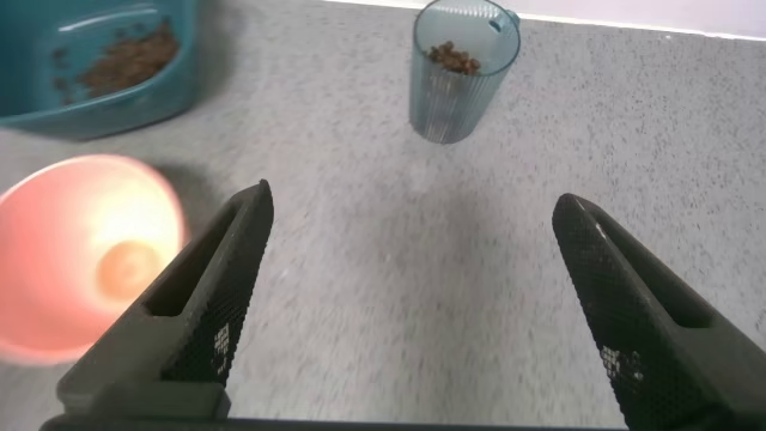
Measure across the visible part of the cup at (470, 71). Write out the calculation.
Actual size ≈ 7.6 cm
Endpoints: (411, 68), (505, 74)
Size in the image = √((505 − 411)² + (74 − 68)²) = 94 px
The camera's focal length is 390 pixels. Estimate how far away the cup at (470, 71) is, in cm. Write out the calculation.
Distance from the camera = focal length × actual size ÷ size in the image = 390 × 7.6 ÷ 94 = 31.5 cm
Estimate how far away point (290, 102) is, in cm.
40.6
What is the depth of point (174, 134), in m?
0.39
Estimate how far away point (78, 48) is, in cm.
41.9
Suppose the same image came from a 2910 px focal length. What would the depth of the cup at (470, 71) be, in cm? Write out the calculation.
Distance from the camera = focal length × actual size ÷ size in the image = 2910 × 7.6 ÷ 94 = 235.3 cm
